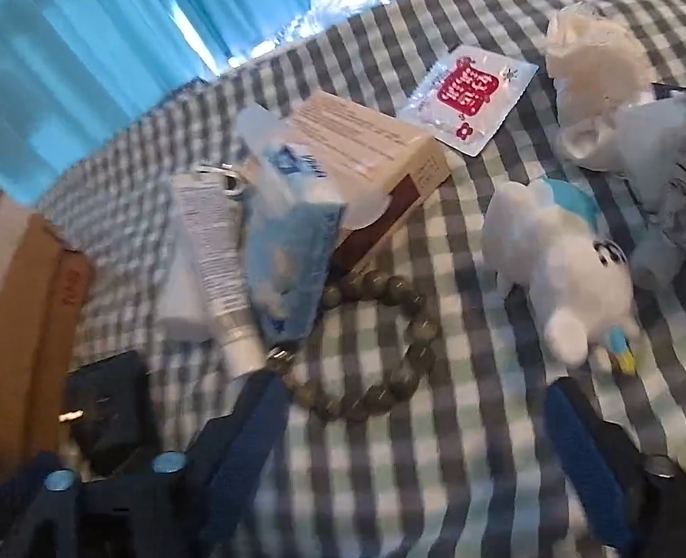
> Looking at this photo, would you say pixel (201, 514) is nearer to the camera than pixel (373, 167)? Answer yes or no.
Yes.
> Estimate how far from the lens pixel (231, 181) is.
23.3 cm.
> How far does pixel (168, 441) lie from the point of view of this shot?
20.6 cm.
> Looking at this photo, what's the depth of pixel (546, 97)?
18.5 cm.
> Find which of pixel (271, 260) and pixel (337, 56) lies farther from the camera.
Pixel (337, 56).
